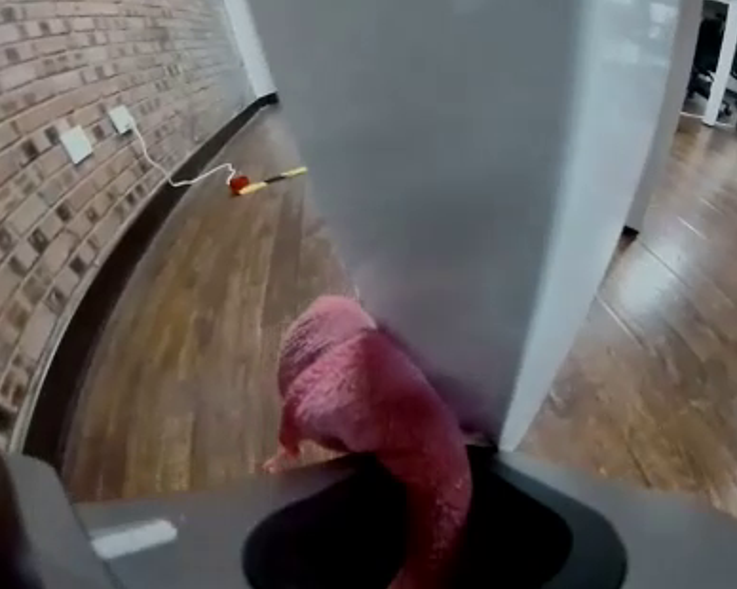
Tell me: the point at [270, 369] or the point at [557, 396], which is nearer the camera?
point at [557, 396]
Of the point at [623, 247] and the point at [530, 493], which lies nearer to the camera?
point at [530, 493]
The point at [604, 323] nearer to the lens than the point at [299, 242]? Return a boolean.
True
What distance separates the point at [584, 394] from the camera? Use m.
0.25
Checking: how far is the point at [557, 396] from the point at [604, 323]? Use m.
0.13
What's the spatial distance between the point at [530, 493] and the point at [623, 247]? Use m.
0.53
